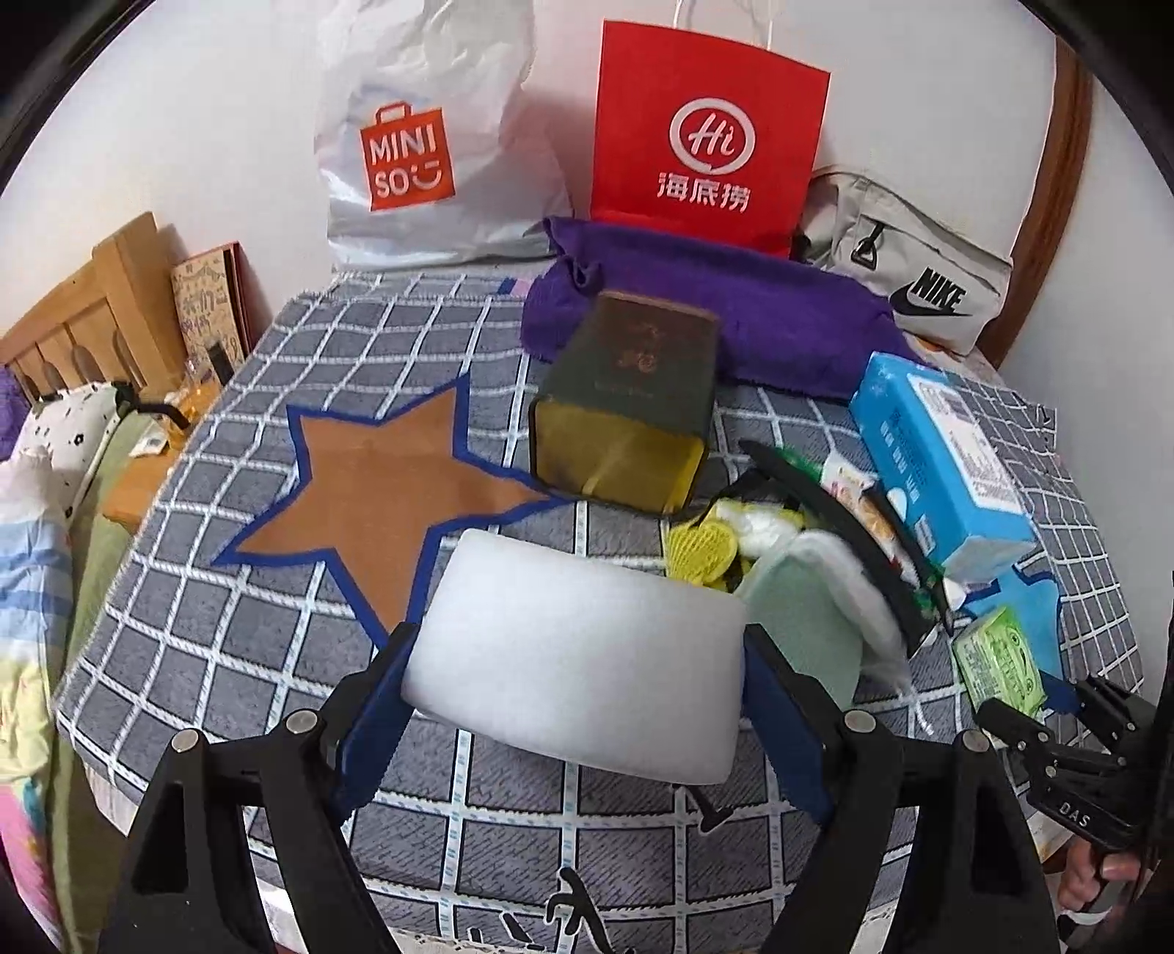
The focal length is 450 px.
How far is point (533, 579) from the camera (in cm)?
10.5
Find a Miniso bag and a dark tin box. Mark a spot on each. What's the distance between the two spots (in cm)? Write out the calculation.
Miniso bag: at (419, 140), depth ~ 26.0 cm
Dark tin box: at (632, 412), depth ~ 18.3 cm
Gap in the image plane ~ 30.5 cm
Depth gap = 26.0 - 18.3 = 7.7 cm
Distance = sqrt(gap in the image plane**2 + depth gap**2) = sqrt(30.5**2 + 7.7**2) = 31.5 cm
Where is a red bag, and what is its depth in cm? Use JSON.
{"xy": [709, 140], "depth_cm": 31.6}
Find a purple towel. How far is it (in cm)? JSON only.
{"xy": [734, 309], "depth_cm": 36.8}
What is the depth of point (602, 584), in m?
0.106
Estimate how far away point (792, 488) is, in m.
0.194
